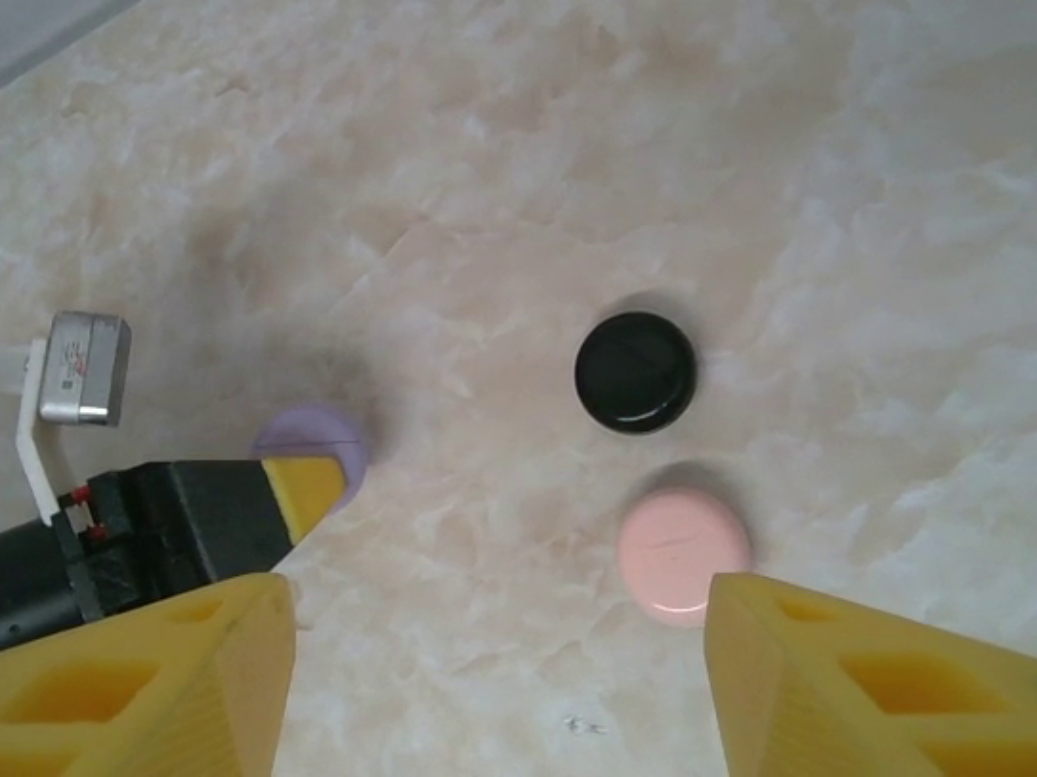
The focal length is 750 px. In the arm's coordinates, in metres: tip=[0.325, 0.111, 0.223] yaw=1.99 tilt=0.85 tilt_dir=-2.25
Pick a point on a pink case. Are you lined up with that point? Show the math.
Pink case: at (684, 558)
Spot straight below the gripper: (762, 562)
Error right in the image ≈ -0.023 m
Error up in the image ≈ 0.002 m
Image right, in the arm's axes = (cos(yaw), sin(yaw)) = (cos(1.99), sin(1.99)) = (-0.407, 0.913)
Image up, in the arm's axes = (-sin(yaw), cos(yaw)) = (-0.913, -0.407)
Move = error right · image right + error up · image up = -0.023 · (-0.407, 0.913) + 0.002 · (-0.913, -0.407) = (0.008, -0.022) m
Target = tip + move = (0.325, 0.111) + (0.008, -0.022) = (0.333, 0.089) m
Distance to move = √(0.008² + (-0.022)²) = 0.023 m
Lined up (within 0.02 m)? 0.023 ≥ 0.02, so no
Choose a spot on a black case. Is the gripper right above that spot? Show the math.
Black case: at (638, 369)
Spot straight below the gripper: (762, 562)
Error right in the image ≈ -0.036 m
Error up in the image ≈ 0.072 m
Image right, in the arm's axes = (cos(yaw), sin(yaw)) = (cos(1.99), sin(1.99)) = (-0.407, 0.913)
Image up, in the arm's axes = (-sin(yaw), cos(yaw)) = (-0.913, -0.407)
Move = error right · image right + error up · image up = -0.036 · (-0.407, 0.913) + 0.072 · (-0.913, -0.407) = (-0.051, -0.062) m
Target = tip + move = (0.325, 0.111) + (-0.051, -0.062) = (0.274, 0.049) m
Distance to move = √((-0.051)² + (-0.062)²) = 0.080 m
Lined up (within 0.02 m)? 0.080 ≥ 0.02, so no
